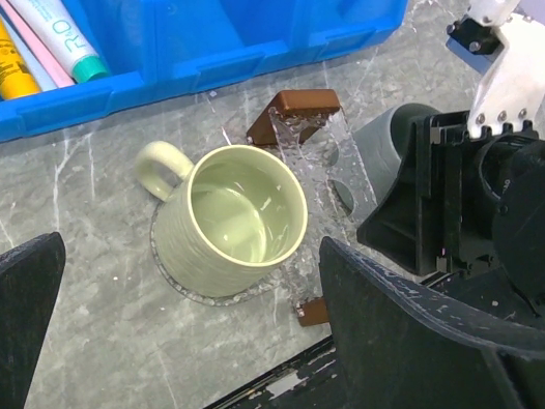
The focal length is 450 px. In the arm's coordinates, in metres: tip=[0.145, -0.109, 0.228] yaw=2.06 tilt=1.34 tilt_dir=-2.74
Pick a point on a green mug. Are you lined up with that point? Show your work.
Green mug: pixel (232, 213)
Spot straight below the gripper: (105, 331)
Error right in the image ≈ 0.101 m
Error up in the image ≈ 0.106 m
Image right, in the arm's axes = (cos(yaw), sin(yaw)) = (cos(2.06), sin(2.06)) = (-0.470, 0.883)
Image up, in the arm's axes = (-sin(yaw), cos(yaw)) = (-0.883, -0.470)
Move = error right · image right + error up · image up = 0.101 · (-0.470, 0.883) + 0.106 · (-0.883, -0.470) = (-0.141, 0.039) m
Target = tip + move = (0.145, -0.109) + (-0.141, 0.039) = (0.004, -0.070) m
Distance to move = √((-0.141)² + 0.039²) = 0.146 m
Lined up (within 0.02 m)? 0.146 ≥ 0.02, so no
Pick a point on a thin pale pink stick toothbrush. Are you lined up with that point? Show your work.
Thin pale pink stick toothbrush: pixel (46, 58)
Spot straight below the gripper: (105, 331)
Error right in the image ≈ -0.078 m
Error up in the image ≈ 0.225 m
Image right, in the arm's axes = (cos(yaw), sin(yaw)) = (cos(2.06), sin(2.06)) = (-0.470, 0.883)
Image up, in the arm's axes = (-sin(yaw), cos(yaw)) = (-0.883, -0.470)
Move = error right · image right + error up · image up = -0.078 · (-0.470, 0.883) + 0.225 · (-0.883, -0.470) = (-0.162, -0.175) m
Target = tip + move = (0.145, -0.109) + (-0.162, -0.175) = (-0.017, -0.284) m
Distance to move = √((-0.162)² + (-0.175)²) = 0.238 m
Lined up (within 0.02 m)? 0.238 ≥ 0.02, so no
